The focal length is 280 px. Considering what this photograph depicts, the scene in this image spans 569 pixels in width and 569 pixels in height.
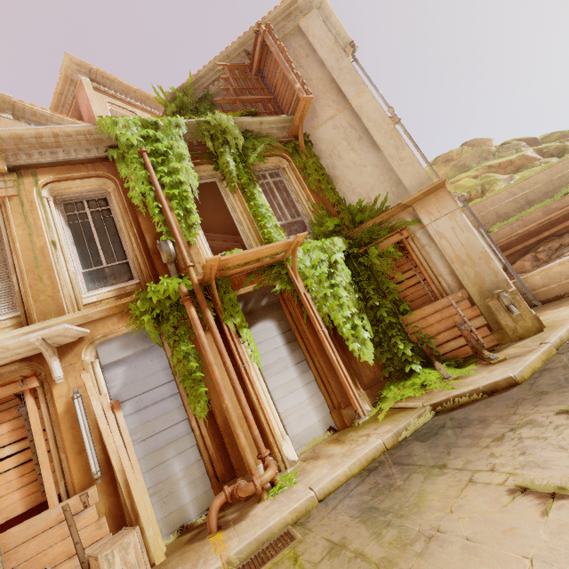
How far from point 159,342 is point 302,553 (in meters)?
4.27

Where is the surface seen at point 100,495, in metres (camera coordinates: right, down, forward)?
(-3.13, 3.59, 4.84)

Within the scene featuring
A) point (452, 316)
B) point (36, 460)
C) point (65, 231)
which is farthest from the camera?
point (452, 316)

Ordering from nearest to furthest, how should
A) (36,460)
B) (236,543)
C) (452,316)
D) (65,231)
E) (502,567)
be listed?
(502,567) < (236,543) < (36,460) < (65,231) < (452,316)

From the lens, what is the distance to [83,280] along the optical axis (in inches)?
254

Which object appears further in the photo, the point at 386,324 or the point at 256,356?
the point at 386,324

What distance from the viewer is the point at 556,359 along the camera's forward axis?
5340 mm

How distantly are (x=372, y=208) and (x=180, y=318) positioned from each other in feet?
20.9

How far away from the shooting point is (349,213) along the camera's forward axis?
8898 millimetres

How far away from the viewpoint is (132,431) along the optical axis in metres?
5.52

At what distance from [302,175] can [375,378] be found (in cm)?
657

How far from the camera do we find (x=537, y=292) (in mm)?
9289

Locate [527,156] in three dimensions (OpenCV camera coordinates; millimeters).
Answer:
(16680, -8813, 19516)

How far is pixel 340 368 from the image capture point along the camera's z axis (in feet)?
22.4

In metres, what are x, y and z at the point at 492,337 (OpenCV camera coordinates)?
(5.30, 1.35, 7.27)

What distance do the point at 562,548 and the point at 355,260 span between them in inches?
268

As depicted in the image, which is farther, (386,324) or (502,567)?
(386,324)

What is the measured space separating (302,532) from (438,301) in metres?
6.23

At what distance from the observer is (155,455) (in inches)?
216

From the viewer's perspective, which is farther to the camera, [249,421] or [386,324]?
[386,324]

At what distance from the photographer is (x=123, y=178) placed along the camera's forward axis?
6.82m

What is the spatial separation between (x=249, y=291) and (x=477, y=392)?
5.25 m

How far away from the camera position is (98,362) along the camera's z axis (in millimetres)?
5707
